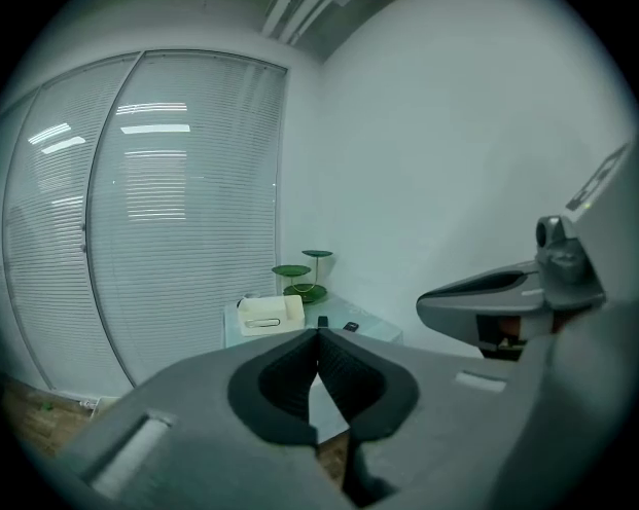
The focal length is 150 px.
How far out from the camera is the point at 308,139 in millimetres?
888

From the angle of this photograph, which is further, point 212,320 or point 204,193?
point 212,320

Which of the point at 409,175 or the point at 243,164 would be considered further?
the point at 243,164

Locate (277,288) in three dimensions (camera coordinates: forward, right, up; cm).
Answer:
(91.8, -25.8, -20.5)

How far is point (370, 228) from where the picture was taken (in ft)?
2.248

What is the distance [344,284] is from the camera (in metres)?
0.861

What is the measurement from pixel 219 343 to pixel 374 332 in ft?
2.858

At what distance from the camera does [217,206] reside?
700 millimetres

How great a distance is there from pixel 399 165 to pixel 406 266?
403 mm

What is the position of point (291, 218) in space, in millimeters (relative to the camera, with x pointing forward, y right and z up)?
(902, -165, 218)

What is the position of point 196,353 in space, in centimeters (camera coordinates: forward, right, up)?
(68.3, -73.3, -58.6)

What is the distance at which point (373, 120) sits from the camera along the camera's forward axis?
1.931 feet

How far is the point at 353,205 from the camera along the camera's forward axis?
30.07 inches

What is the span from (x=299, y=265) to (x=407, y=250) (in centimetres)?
56.4

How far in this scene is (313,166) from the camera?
93.2 centimetres

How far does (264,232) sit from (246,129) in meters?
0.631

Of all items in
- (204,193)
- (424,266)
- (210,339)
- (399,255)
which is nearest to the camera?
(424,266)

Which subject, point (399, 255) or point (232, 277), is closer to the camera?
point (399, 255)

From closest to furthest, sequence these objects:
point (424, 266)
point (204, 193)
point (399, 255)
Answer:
point (424, 266), point (399, 255), point (204, 193)

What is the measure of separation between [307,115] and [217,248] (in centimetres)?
103.7

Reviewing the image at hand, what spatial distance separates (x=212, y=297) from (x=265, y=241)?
438mm

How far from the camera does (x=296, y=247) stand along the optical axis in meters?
0.943

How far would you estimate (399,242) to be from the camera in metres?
0.569
